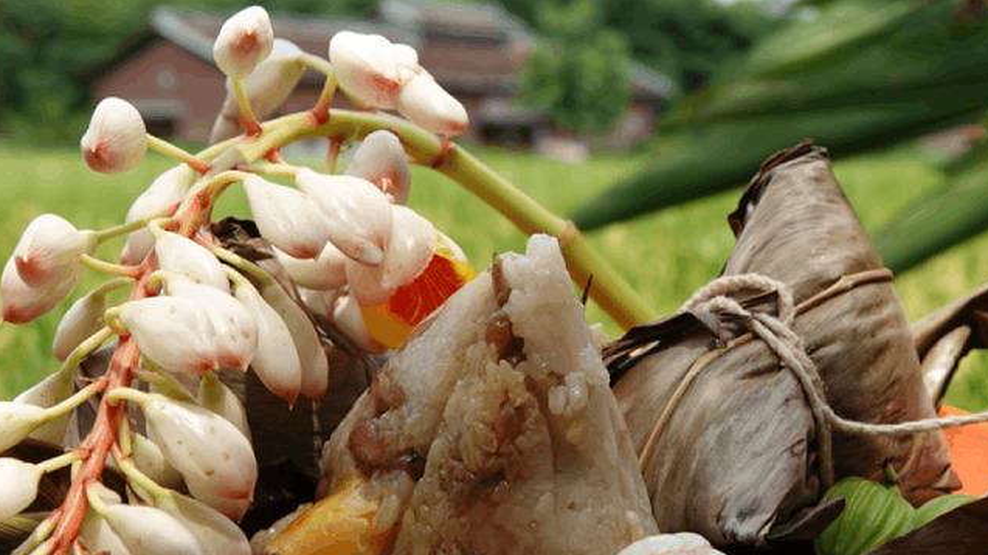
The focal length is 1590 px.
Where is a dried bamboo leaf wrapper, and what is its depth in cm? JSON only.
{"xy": [753, 399], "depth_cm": 33.7}
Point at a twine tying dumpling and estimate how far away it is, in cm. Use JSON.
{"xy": [815, 383], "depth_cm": 34.0}
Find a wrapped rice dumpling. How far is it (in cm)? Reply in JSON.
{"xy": [475, 481], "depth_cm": 30.5}
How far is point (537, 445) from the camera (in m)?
0.303
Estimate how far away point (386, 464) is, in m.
0.311
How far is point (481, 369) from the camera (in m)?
0.304
